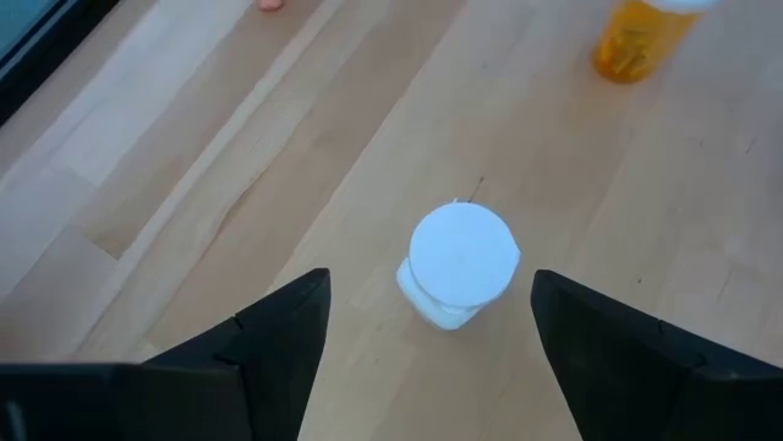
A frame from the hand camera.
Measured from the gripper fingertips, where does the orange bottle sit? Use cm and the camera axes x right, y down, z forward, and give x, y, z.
(12.4, -12.4, 9.7)
